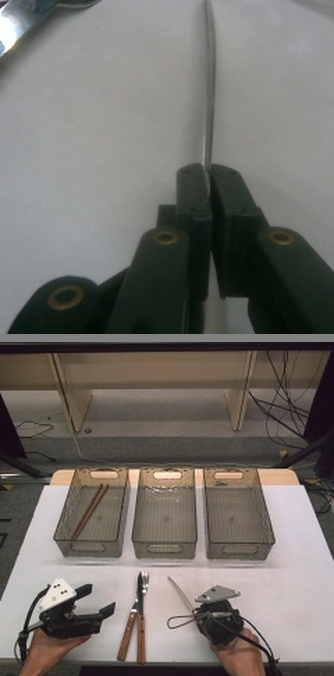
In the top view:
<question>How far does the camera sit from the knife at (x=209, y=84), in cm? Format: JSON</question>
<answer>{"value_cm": 14.3}</answer>
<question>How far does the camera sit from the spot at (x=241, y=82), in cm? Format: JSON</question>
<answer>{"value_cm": 14.2}</answer>
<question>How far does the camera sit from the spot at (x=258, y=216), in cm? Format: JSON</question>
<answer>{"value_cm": 7.3}</answer>
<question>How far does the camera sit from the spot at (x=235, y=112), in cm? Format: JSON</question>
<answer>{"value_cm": 13.7}</answer>
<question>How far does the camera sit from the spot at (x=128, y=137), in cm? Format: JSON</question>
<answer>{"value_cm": 13.5}</answer>
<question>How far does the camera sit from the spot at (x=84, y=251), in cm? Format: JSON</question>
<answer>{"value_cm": 11.7}</answer>
